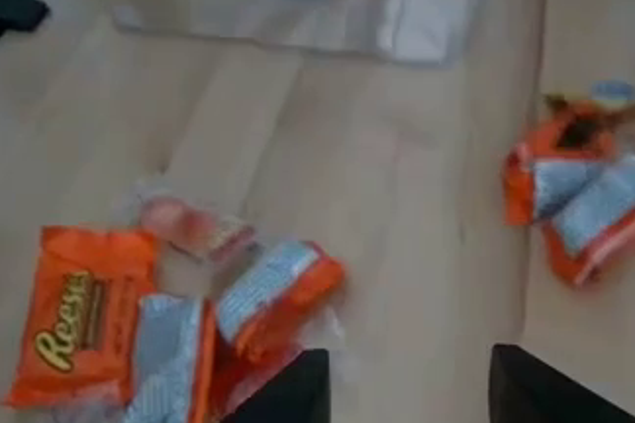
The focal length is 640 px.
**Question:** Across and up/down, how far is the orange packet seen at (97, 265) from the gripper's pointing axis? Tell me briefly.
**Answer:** Move 4.5 in left and 1.6 in down.

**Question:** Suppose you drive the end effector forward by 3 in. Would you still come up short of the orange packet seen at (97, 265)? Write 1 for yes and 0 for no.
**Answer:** 1

